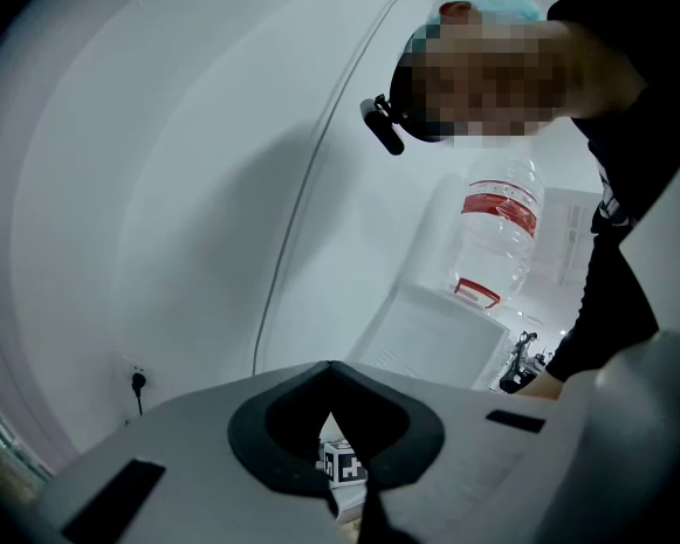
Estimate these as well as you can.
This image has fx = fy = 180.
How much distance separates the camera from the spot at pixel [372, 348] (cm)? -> 45.2 cm
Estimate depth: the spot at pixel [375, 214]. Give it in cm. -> 37.6 cm
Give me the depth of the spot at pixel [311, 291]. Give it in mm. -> 363 mm
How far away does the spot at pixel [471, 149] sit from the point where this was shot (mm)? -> 461 mm
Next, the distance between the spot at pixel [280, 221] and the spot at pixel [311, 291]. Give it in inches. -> 6.1 in
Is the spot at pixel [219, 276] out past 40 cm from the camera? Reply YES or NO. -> NO
